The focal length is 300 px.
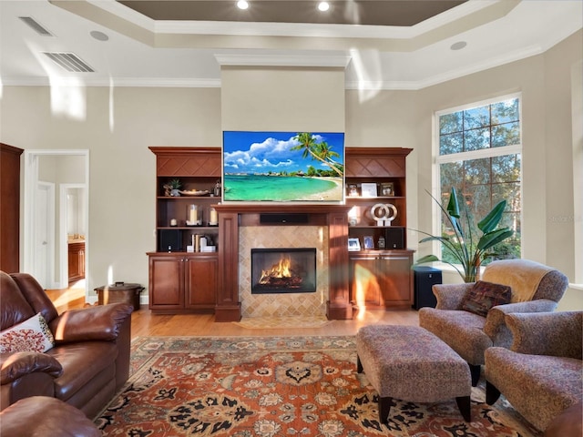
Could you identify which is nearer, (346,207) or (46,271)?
(346,207)

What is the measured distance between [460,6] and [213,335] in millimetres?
5101

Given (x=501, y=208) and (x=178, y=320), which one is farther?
(x=178, y=320)

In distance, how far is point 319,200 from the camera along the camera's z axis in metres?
4.36

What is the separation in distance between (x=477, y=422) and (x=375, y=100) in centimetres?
466

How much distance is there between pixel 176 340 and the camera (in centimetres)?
347

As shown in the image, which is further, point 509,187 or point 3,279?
point 509,187

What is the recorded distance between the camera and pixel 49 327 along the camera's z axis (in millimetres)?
2225

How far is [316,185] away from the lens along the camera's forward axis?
4344 mm

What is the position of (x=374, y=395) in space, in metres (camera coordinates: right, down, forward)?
(0.65, 1.39, 2.32)

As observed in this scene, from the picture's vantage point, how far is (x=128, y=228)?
16.2ft

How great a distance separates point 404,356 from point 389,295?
2.72 m

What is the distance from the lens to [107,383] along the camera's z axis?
7.21 ft

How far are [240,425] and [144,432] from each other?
615 mm

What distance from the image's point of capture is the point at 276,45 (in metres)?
4.09

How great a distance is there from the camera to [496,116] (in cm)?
454

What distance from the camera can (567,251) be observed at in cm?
369

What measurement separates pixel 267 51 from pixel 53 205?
18.1 ft

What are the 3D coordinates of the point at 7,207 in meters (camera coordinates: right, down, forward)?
(-4.52, -0.18, 4.71)

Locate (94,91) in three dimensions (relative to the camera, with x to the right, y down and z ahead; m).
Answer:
(-3.31, -2.14, 4.97)

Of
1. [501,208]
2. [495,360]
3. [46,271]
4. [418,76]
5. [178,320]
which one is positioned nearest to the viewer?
[495,360]

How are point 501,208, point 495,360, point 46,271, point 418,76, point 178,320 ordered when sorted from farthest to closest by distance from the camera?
point 46,271, point 418,76, point 178,320, point 501,208, point 495,360

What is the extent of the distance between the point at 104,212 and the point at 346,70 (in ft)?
15.1
